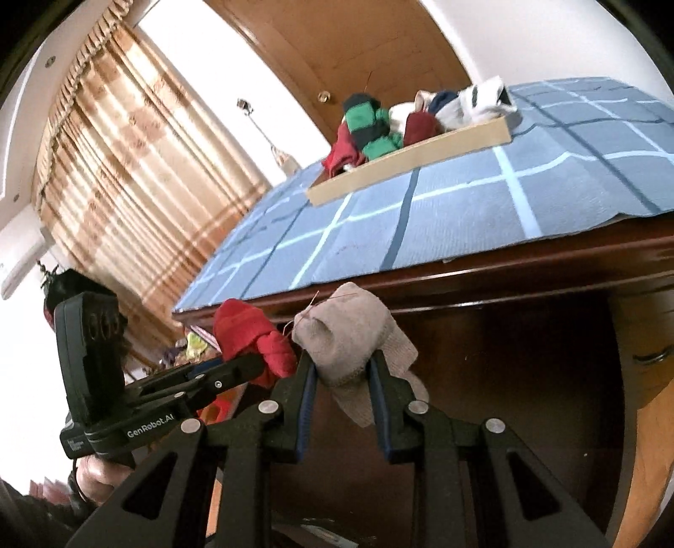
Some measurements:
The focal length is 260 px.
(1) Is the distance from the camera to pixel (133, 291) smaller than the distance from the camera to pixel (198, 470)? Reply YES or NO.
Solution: NO
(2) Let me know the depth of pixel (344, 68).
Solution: approximately 96.6 cm
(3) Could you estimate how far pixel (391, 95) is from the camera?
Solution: approximately 105.3 cm
